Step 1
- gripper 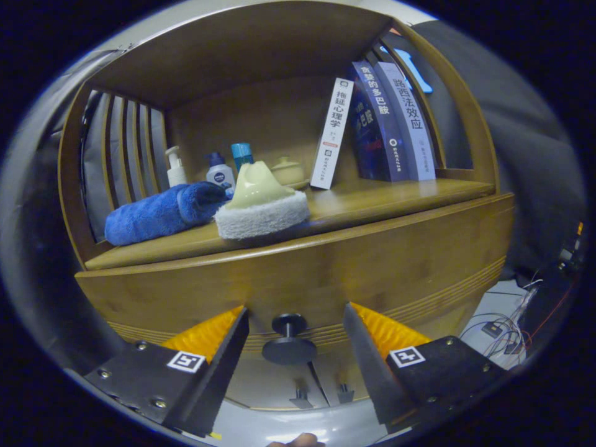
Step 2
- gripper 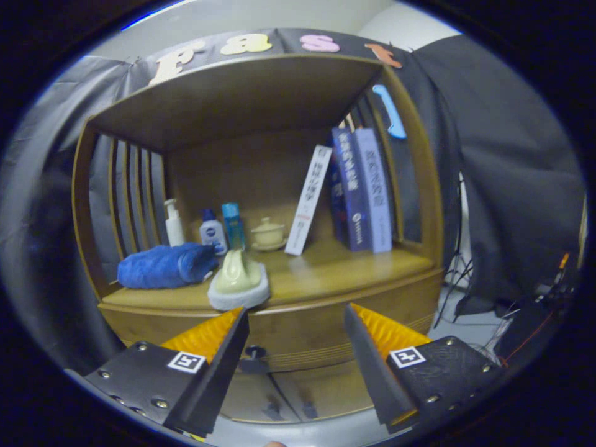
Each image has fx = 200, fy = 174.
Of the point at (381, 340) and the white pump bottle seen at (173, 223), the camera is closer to the point at (381, 340).
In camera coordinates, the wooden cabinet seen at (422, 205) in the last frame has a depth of 24.8 centimetres.
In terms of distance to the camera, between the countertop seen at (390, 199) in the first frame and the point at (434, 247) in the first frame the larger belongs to the countertop seen at (390, 199) in the first frame.
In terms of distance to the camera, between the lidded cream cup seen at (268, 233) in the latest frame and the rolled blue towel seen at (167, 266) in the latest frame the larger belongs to the lidded cream cup.
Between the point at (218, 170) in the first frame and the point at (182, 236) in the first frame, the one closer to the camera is the point at (182, 236) in the first frame.
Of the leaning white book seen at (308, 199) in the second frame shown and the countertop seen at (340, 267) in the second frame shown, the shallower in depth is the countertop.
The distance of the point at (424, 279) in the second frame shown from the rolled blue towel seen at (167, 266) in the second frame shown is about 36.6 centimetres.
